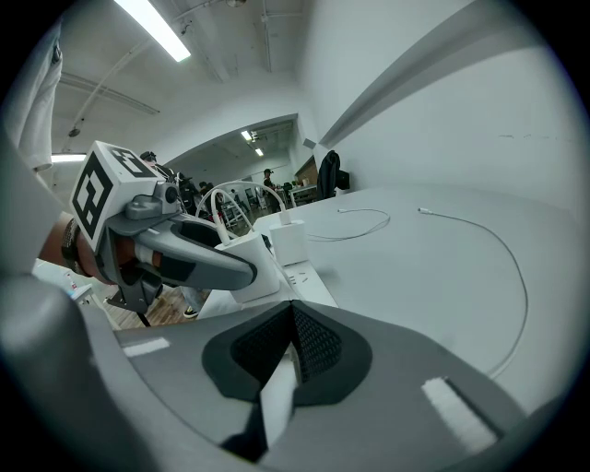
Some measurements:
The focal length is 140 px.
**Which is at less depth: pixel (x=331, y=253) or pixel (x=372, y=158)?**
Pixel (x=331, y=253).

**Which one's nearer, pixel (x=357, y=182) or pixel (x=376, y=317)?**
Pixel (x=376, y=317).

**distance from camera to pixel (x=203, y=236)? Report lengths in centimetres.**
15.0 centimeters.

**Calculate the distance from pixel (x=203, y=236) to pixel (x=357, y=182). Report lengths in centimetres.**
195.1 centimeters.

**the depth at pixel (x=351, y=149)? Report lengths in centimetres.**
155.6 centimeters.

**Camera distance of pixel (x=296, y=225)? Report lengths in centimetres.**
17.2 centimeters.

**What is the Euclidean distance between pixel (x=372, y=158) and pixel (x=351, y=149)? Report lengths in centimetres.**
46.8 centimeters.

